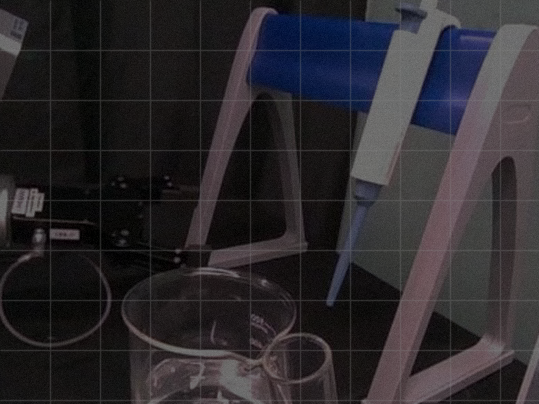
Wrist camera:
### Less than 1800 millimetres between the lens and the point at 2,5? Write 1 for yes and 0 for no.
1

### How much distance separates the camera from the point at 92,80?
The camera's distance to the point at 92,80 comes out to 822 millimetres.

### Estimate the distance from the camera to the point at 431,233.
The point at 431,233 sits 359 millimetres from the camera.

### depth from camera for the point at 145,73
The range from the camera to the point at 145,73 is 855 millimetres.

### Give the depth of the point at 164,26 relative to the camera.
The camera's distance to the point at 164,26 comes out to 842 millimetres.

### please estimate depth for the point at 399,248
The distance between the lens and the point at 399,248 is 972 millimetres.

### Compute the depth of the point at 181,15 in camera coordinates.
In camera coordinates, the point at 181,15 has a depth of 846 millimetres.

